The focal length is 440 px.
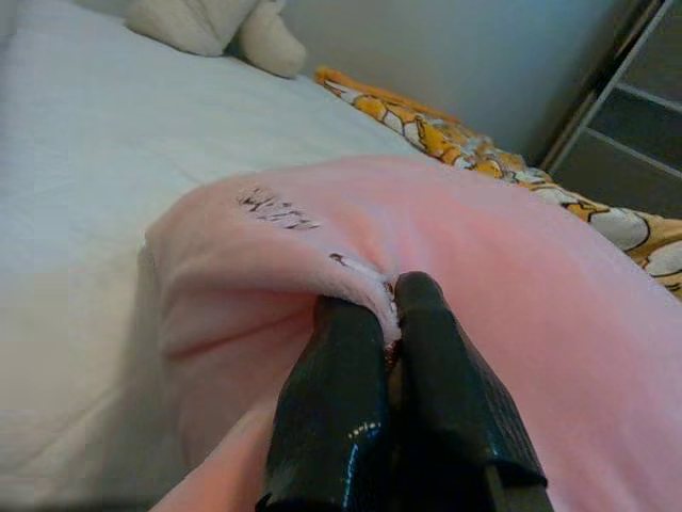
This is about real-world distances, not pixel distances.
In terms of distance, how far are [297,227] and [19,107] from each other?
60.5 centimetres

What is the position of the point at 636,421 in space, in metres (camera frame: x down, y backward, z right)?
(0.037, -0.097, 0.065)

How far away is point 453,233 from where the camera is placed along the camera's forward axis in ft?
0.438

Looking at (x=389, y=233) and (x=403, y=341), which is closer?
(x=403, y=341)

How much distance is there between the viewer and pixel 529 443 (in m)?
0.063

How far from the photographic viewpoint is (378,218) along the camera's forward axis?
0.395 feet

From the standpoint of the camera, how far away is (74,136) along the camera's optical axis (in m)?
0.527

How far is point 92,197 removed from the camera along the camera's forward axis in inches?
17.27

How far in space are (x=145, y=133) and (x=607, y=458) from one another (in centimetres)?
65.5

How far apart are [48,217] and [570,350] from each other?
43.1 cm

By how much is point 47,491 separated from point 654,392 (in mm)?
303

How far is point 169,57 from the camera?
0.990m

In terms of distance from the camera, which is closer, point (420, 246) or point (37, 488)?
point (420, 246)

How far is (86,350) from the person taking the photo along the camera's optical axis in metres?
0.302

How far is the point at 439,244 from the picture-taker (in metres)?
0.126

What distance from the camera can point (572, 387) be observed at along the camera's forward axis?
0.330 ft

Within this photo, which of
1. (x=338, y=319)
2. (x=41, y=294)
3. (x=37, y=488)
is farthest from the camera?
(x=41, y=294)

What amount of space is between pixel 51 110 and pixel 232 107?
0.360 meters

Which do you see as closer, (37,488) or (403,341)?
(403,341)

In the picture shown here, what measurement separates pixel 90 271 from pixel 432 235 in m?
0.327

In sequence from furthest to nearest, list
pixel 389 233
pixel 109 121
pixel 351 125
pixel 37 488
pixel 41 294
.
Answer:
pixel 351 125 > pixel 109 121 > pixel 41 294 > pixel 37 488 > pixel 389 233

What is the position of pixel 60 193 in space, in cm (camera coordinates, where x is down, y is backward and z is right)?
(-6.1, -42.3, -27.7)

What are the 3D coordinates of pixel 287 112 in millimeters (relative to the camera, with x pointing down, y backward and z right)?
(-322, -976, -128)
